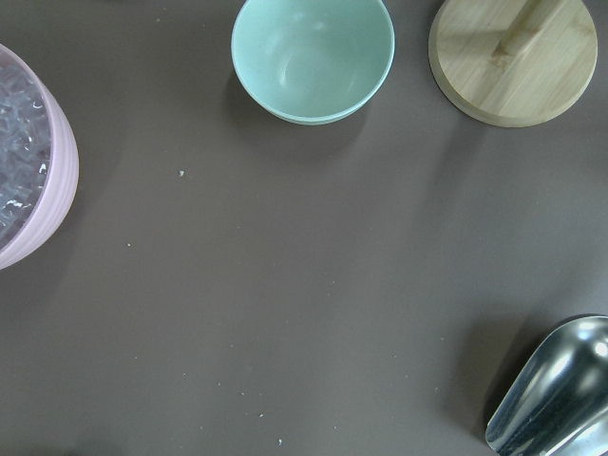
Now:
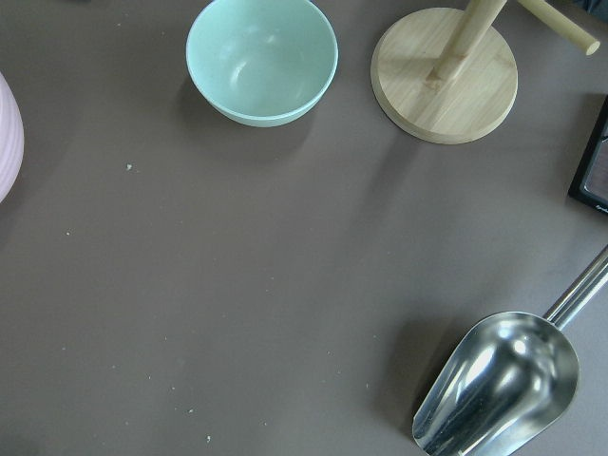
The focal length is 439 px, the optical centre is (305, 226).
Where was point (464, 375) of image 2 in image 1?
[541, 378]
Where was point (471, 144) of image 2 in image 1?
[544, 126]
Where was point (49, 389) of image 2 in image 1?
[126, 396]
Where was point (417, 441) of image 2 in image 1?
[490, 444]
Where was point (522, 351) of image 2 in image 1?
[604, 353]
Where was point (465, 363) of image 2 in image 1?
[544, 365]
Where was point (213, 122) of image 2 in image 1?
[262, 119]
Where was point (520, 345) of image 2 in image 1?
[601, 347]
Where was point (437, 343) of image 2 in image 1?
[509, 344]
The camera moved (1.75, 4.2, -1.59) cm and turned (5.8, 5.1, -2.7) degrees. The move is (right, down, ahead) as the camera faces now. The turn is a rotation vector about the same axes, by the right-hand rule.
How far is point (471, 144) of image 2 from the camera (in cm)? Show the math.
In image 1: (544, 126)
Lens distortion: small
With the camera's turn undone = (544, 126) rotated by (-5.8, -5.1, 2.7) degrees = (495, 185)
Parallax in y = 185 − 144 = 41 px
Pixels from centre = 185 − 226 = -41 px
Depth = (focal length × move down − pixels from centre × move ahead) / parallax = (439 × 4.2 − (-41) × (-1.59)) / 41 = (1843.8 − 65.19) / 41 = 1778.61 / 41 = 43.4 cm
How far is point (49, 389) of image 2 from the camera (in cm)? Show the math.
In image 1: (126, 396)
Lens distortion: small
With the camera's turn undone = (126, 396) rotated by (-5.8, -5.1, 2.7) degrees = (59, 448)
Parallax in y = 448 − 389 = 59 px
Pixels from centre = 448 − 226 = 222 px
Depth = (focal length × move down − pixels from centre × move ahead) / parallax = (439 × 4.2 − 222 × (-1.59)) / 59 = (1843.8 − (-352.98)) / 59 = 2196.78 / 59 = 37.2 cm
